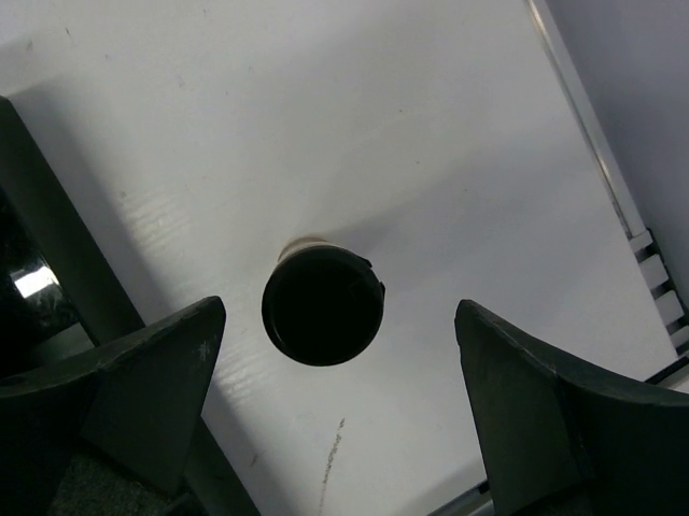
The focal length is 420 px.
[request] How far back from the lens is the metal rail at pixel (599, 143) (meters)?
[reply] Maybe 0.276 m.
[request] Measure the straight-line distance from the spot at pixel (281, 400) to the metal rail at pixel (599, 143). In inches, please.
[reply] That's roughly 10.2 in.
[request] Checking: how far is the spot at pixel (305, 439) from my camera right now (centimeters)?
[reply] The depth is 24.9 cm.
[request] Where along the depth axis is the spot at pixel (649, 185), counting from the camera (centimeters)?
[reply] Looks like 28.3 cm.
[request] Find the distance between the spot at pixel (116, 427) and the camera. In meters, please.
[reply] Roughly 0.084 m.
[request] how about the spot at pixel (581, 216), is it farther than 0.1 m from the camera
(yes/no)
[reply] Yes
